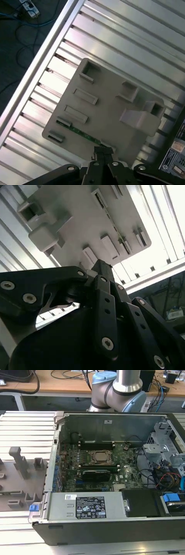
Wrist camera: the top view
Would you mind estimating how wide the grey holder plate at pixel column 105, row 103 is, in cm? 21.8 cm
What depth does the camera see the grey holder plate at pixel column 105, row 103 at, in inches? 13.7 in
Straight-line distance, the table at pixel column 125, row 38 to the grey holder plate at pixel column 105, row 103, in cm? 16.5 cm
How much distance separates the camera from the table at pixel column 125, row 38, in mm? 366 mm
